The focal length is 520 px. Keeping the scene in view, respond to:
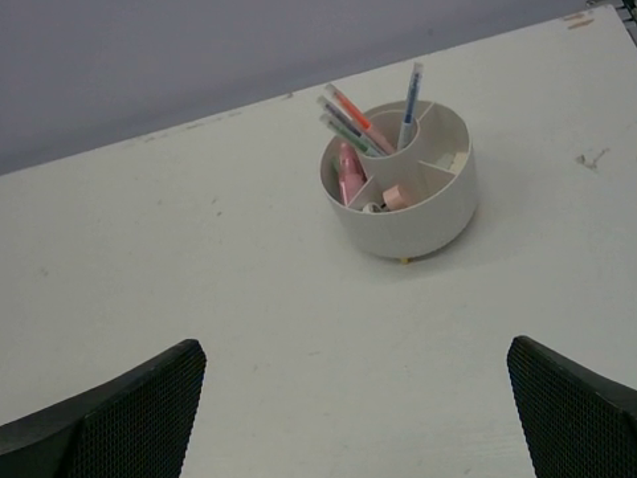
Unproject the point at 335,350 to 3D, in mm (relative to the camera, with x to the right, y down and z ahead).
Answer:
(17, 108, 500)

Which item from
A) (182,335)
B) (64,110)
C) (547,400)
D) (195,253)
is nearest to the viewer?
(547,400)

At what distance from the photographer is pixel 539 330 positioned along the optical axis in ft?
1.439

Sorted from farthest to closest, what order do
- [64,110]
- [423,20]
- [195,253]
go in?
[64,110] > [423,20] > [195,253]

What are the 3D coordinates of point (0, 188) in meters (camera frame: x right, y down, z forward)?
(-0.526, -0.082, 0.907)

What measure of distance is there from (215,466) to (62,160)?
62.7cm

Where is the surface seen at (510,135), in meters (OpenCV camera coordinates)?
(0.218, -0.117, 0.584)

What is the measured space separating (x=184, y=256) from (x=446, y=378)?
360 millimetres

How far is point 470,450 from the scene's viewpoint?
1.315 ft

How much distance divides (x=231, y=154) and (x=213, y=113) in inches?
5.82

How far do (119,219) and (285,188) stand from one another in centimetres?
24.9

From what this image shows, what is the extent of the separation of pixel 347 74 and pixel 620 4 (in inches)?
14.97

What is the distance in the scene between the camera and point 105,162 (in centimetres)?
84.5

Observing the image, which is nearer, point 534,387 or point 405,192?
point 534,387

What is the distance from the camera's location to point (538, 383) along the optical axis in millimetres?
117

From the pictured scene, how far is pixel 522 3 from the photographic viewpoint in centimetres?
70.4

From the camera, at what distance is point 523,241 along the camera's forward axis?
496mm

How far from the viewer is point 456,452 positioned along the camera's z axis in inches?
15.91

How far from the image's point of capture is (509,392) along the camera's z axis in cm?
41.7

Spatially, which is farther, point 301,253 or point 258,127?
point 258,127

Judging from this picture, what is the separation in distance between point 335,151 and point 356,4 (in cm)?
29.6

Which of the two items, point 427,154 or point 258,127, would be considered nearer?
point 427,154

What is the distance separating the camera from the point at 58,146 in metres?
0.924
